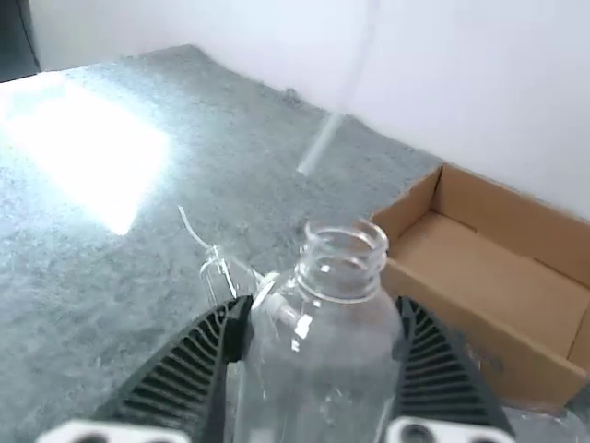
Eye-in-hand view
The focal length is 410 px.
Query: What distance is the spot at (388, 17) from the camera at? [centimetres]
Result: ~48.0 centimetres
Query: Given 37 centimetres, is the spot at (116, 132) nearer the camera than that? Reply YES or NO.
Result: NO
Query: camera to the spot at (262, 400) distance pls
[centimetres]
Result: ~11.7 centimetres
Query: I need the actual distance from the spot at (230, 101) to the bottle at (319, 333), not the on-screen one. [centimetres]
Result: ~53.7 centimetres
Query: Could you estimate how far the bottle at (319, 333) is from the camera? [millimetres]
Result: ~110 millimetres
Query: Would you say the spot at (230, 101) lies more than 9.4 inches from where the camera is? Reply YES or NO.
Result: YES
